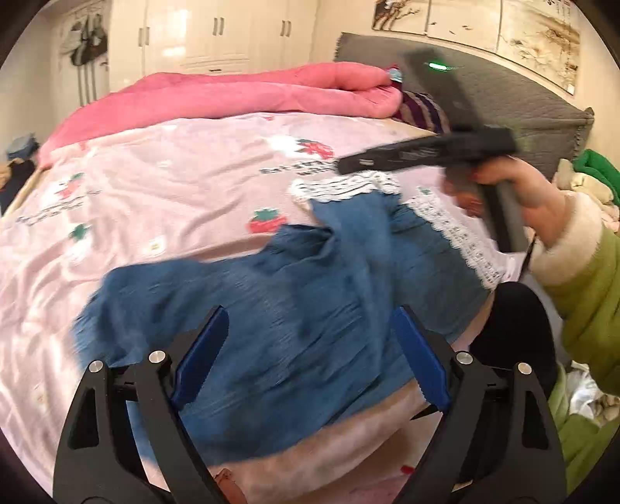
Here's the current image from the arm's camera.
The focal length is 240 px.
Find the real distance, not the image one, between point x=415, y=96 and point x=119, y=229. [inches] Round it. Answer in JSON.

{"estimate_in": 59}

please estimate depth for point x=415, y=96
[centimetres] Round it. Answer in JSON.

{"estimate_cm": 110}

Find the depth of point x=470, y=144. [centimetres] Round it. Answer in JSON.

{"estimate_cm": 14}

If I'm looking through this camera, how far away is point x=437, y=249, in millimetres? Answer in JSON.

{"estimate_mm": 299}

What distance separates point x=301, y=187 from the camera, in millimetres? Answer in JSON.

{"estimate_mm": 385}

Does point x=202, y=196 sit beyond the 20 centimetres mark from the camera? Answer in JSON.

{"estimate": true}

